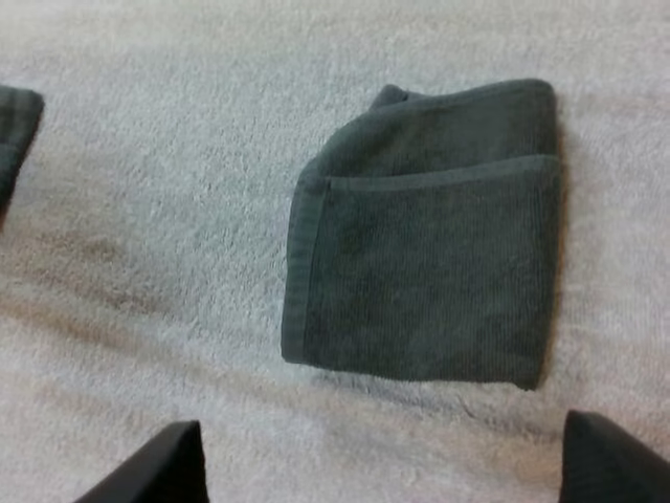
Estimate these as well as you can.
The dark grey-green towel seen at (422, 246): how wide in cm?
16.4 cm.
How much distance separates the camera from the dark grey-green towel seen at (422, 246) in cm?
37.2 cm.
